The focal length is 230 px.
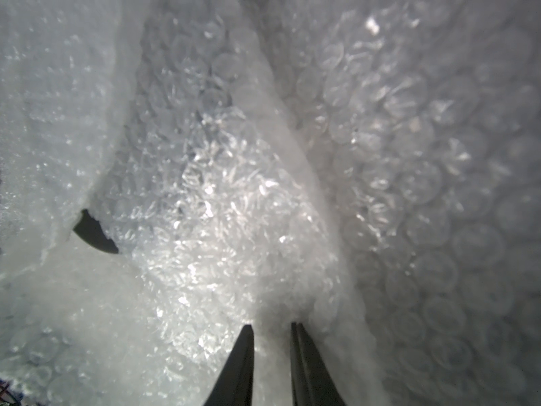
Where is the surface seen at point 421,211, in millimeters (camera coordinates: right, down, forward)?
(43, 2, 62)

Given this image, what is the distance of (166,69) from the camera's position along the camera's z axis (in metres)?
0.08

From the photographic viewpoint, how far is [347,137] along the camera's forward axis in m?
0.07

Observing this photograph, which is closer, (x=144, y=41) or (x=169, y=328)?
(x=144, y=41)

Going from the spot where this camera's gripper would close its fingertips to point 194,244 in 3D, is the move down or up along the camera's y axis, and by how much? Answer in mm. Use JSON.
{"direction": "up", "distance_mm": 35}

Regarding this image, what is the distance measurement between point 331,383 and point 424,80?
0.273ft

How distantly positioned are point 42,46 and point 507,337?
0.627 feet

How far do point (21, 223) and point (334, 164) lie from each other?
168 millimetres

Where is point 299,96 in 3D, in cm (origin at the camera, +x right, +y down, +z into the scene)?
(0.9, -3.2, 7.2)

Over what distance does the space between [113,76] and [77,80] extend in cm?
1.9

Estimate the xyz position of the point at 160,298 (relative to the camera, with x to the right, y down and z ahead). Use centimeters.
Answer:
(-5.1, 4.2, 10.9)

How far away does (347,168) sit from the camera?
6.9 centimetres

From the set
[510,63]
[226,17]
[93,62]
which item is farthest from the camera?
[93,62]

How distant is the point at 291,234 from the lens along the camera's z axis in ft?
0.26

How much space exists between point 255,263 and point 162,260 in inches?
1.76

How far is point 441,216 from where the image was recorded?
6.0cm

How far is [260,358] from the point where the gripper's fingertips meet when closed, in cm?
1.3

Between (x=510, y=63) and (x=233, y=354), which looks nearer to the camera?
(x=510, y=63)

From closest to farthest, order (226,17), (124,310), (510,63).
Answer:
(510,63) < (226,17) < (124,310)

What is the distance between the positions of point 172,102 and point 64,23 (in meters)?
0.06

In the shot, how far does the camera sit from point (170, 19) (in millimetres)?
77

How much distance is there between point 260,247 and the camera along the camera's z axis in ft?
0.27

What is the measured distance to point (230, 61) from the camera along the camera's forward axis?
7.3 centimetres

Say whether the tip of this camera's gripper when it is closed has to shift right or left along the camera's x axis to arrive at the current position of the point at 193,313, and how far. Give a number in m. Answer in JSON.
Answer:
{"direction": "left", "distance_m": 0.039}

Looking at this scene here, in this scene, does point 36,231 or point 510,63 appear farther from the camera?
point 36,231

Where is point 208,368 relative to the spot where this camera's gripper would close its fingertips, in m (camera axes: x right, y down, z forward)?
(-0.034, 0.020, 0.011)

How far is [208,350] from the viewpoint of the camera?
10.3cm
